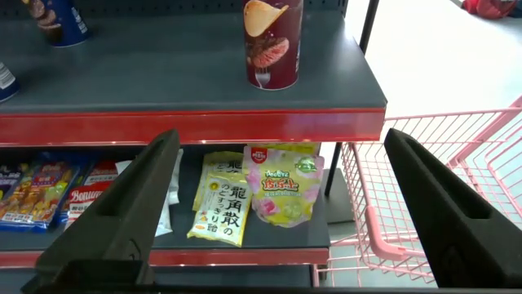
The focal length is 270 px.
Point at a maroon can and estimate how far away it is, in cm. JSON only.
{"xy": [272, 16], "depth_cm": 26.1}
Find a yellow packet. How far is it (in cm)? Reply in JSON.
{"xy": [220, 220], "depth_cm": 64.0}
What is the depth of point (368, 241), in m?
0.456
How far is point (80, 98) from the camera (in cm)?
32.3
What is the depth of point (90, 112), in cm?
31.1
